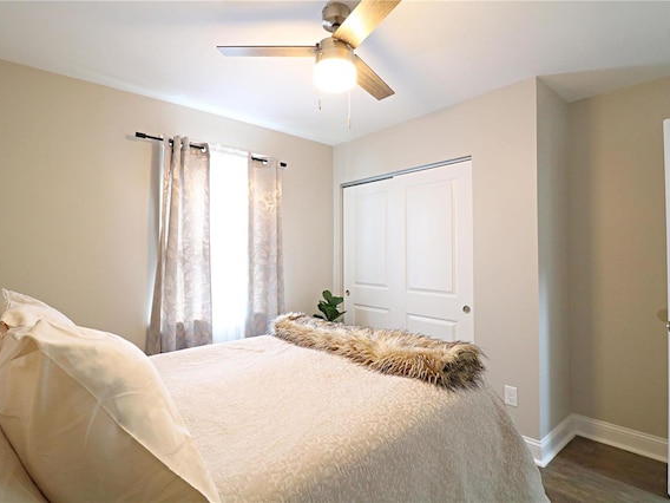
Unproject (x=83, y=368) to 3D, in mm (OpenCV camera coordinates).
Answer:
(-445, 207, 559)

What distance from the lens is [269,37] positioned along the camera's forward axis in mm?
1849

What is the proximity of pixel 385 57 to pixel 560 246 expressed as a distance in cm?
194

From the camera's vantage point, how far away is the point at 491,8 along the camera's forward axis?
1632 mm

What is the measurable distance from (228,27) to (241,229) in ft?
5.24

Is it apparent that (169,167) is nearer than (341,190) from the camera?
Yes

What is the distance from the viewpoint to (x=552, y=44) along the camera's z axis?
1.91m

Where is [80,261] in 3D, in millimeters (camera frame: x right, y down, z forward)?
(-1777, 70, 2212)

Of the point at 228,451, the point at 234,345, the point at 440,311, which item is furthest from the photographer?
the point at 440,311

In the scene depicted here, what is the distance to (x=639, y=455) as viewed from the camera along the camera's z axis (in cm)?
225

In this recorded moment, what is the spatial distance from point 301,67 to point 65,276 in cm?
213

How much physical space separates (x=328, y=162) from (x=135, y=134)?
196cm

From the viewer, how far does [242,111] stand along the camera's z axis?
110 inches

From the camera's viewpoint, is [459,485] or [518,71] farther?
[518,71]

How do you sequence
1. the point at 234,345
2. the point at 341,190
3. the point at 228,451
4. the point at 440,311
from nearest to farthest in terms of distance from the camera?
the point at 228,451 < the point at 234,345 < the point at 440,311 < the point at 341,190

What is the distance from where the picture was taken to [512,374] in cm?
232

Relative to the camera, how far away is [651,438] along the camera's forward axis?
7.38 feet

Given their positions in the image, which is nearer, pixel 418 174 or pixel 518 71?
pixel 518 71

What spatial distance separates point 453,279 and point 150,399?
2.53m

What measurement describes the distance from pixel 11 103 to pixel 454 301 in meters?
3.44

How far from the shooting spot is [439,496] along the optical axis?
1.06m

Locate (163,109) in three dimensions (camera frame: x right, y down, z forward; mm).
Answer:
(-1388, -1149, 2566)

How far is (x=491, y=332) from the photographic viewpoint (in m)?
2.44
